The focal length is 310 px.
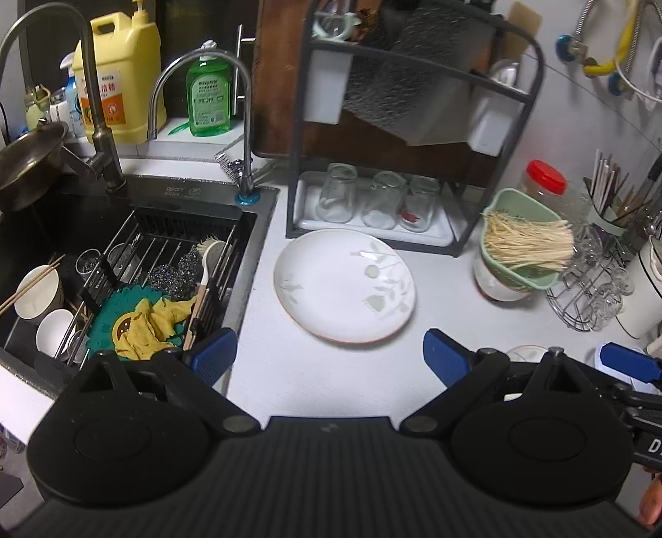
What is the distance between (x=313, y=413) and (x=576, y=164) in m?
0.702

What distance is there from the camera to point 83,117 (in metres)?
0.486

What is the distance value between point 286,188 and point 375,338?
333 millimetres

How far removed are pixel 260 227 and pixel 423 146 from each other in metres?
0.292

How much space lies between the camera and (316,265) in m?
0.435

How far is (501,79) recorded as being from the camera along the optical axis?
293 mm

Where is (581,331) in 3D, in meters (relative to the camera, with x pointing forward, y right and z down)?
(0.433, 0.477, 0.136)

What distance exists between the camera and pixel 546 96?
413 mm

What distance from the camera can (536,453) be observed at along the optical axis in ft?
0.140

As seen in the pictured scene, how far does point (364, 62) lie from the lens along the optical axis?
295 millimetres

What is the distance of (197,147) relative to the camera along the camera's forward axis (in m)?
0.565

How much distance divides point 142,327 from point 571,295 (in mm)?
768

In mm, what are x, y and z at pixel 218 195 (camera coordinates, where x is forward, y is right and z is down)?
(525, -203, -115)

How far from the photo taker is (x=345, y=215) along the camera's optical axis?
51.8 centimetres

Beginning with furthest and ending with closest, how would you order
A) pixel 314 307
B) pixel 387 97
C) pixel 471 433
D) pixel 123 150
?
pixel 123 150, pixel 314 307, pixel 387 97, pixel 471 433

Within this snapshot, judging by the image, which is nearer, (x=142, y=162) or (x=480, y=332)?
(x=480, y=332)

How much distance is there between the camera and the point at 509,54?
28.5cm

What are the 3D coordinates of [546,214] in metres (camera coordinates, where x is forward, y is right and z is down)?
(0.400, 0.340, -0.072)

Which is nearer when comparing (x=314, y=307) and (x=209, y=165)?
(x=314, y=307)

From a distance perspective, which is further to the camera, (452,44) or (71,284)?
(71,284)

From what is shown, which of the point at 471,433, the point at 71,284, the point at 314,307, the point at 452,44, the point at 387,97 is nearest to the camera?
the point at 471,433

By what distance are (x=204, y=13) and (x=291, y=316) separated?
625 millimetres

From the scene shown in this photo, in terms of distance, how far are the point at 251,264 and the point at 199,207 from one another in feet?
0.541
